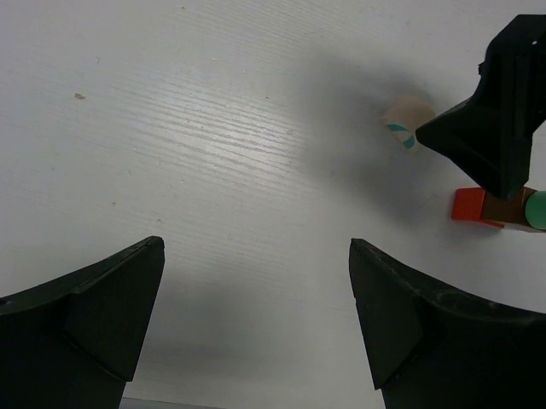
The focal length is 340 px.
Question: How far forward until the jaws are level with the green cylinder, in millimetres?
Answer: 78 millimeters.

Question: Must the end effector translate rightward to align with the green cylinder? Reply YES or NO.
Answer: YES.

